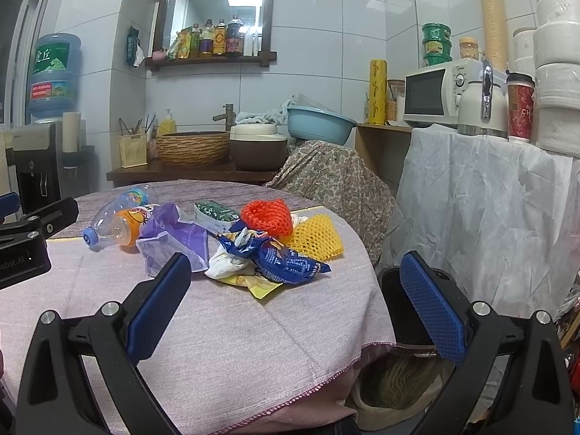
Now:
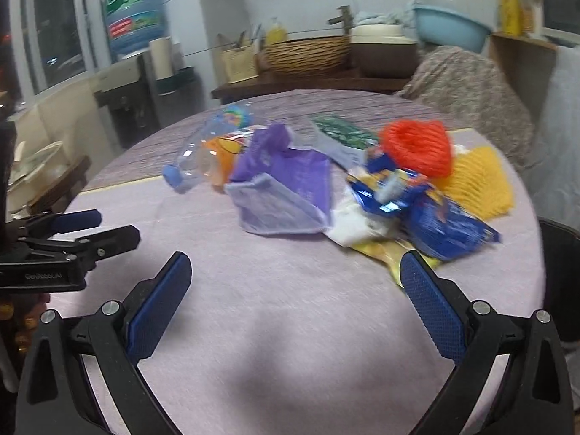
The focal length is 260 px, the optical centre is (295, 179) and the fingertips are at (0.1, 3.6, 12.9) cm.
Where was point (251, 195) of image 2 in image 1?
[156, 246]
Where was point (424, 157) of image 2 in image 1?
[269, 222]
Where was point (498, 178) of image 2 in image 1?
[330, 234]
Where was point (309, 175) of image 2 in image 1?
[192, 241]
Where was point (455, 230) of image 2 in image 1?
[292, 263]
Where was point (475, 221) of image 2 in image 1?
[308, 259]
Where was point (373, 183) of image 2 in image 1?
[233, 237]
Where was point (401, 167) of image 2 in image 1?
[253, 228]
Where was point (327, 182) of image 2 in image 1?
[205, 246]
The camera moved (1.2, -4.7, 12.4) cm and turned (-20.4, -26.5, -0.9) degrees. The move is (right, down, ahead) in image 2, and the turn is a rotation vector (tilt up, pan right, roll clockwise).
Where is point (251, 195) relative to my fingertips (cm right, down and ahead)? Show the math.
Match in image 1: (156, 246)
Lens distortion: too large to triangulate
Estimated depth ≈ 23.0 cm
Right of the camera = (x - centre x) * depth / focal length = (251 - 295) * 23.0 / 260 = -3.9 cm
Down from the camera = (y - centre y) * depth / focal length = (195 - 179) * 23.0 / 260 = 1.4 cm
From the fingertips = (right, down, depth) - fingertips = (-3.9, 1.4, 23.0) - (0.1, 3.6, 12.9) = (-4.0, -2.2, 10.1) cm
Between the fingers? no
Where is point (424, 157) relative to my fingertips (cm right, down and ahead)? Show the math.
Match in image 1: (269, 222)
Lens distortion: too large to triangulate
Estimated depth ≈ 21.5 cm
Right of the camera ≈ 11.8 cm
Down from the camera ≈ -2.0 cm
From the fingertips = (right, down, depth) - fingertips = (11.8, -2.0, 21.5) - (0.1, 3.6, 12.9) = (11.7, -5.6, 8.6) cm
Between the fingers? no
